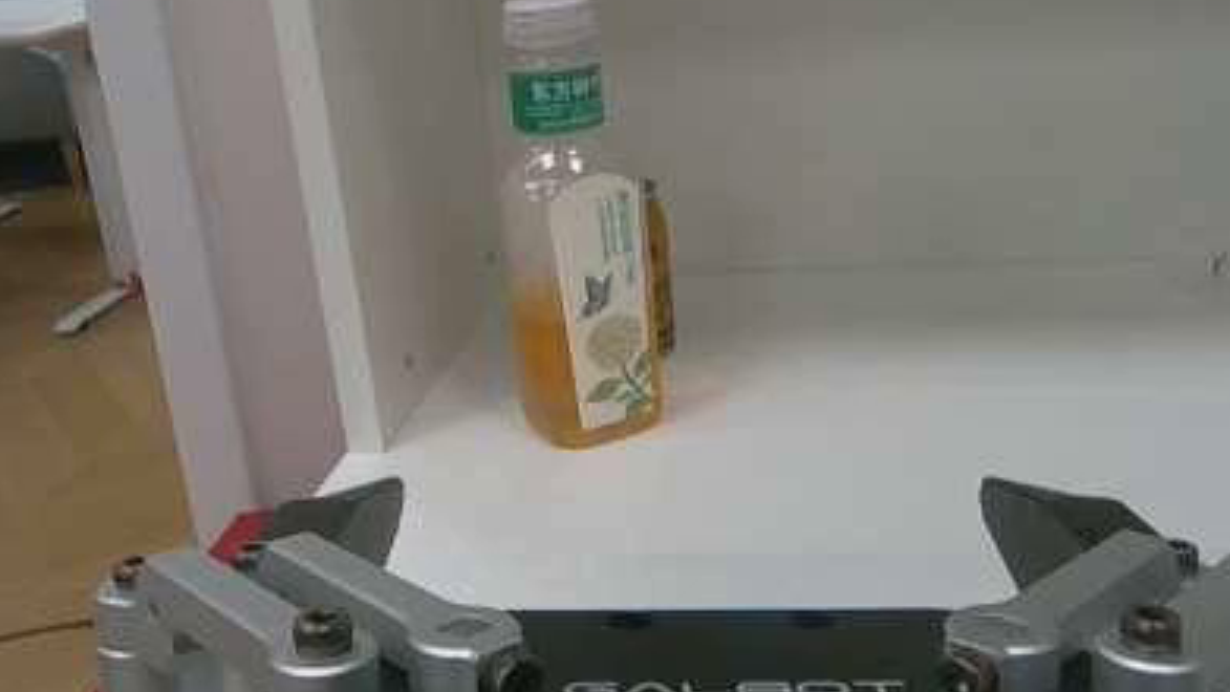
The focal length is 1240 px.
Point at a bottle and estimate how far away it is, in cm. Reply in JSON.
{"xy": [574, 215], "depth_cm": 54.1}
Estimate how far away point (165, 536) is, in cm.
201.7
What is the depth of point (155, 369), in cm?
268.8
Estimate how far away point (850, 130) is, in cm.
74.7
